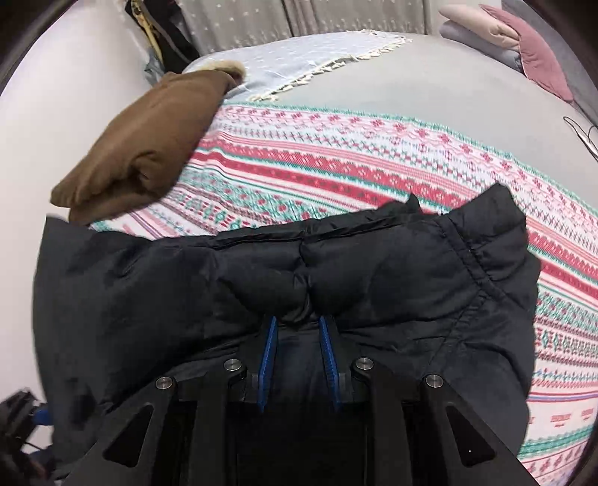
**the depth at the surface at (312, 126)?**
22 cm, roughly.

**the depth at the surface at (202, 195)?**
19 cm, roughly.

**the depth at the surface at (202, 387)?**
6 cm, roughly.

**the depth at the surface at (213, 129)?**
26 cm, roughly.

**the depth at the surface at (213, 164)?**
21 cm, roughly.

